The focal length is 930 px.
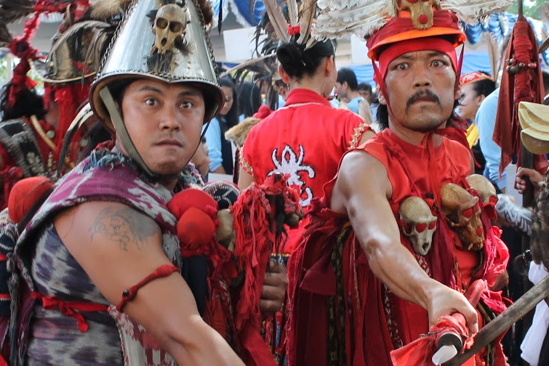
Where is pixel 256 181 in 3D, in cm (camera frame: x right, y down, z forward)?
(-10, -1, 530)

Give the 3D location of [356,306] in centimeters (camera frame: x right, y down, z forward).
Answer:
(29, 44, 333)

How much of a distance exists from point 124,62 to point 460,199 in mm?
1305

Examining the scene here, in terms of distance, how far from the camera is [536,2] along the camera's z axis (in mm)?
42586

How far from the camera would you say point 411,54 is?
324 centimetres

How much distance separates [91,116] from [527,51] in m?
2.00

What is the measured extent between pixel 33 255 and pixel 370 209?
1.09m

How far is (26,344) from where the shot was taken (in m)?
2.68

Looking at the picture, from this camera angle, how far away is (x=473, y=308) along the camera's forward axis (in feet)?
8.42

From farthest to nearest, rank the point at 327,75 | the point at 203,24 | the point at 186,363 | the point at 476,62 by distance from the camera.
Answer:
1. the point at 476,62
2. the point at 327,75
3. the point at 203,24
4. the point at 186,363

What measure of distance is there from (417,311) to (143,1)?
4.67 ft

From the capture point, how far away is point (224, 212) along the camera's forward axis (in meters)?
2.68

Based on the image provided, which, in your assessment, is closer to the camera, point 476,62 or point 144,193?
point 144,193

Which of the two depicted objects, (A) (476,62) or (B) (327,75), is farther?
(A) (476,62)

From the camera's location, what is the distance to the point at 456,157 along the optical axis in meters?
3.46

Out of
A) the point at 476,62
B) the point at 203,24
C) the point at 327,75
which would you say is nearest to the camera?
the point at 203,24

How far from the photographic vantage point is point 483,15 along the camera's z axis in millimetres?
3453

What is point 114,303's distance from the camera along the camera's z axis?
7.71 feet

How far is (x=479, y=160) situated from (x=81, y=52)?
5.09m

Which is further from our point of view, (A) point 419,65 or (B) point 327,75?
(B) point 327,75

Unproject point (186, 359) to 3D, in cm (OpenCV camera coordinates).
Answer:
(-21, 43, 228)

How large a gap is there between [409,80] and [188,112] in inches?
38.0

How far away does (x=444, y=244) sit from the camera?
3.21 metres
